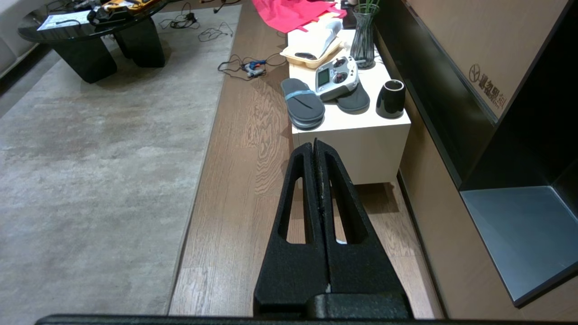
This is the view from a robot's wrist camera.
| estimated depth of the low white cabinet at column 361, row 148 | 1.00 meters |
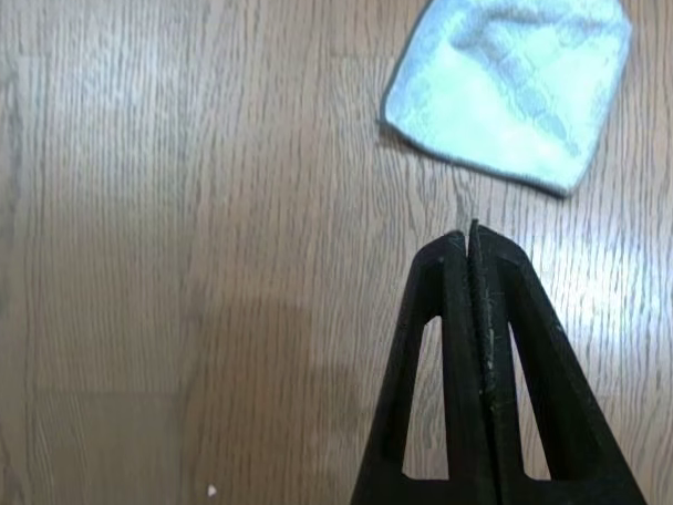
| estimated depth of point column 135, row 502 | 0.62 meters |
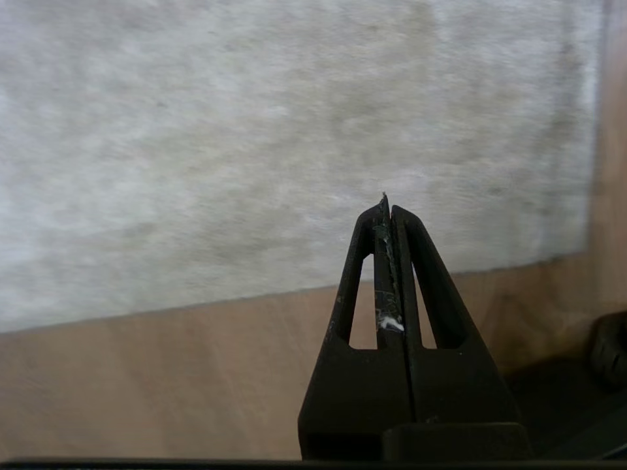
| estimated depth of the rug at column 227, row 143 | 0.46 meters |
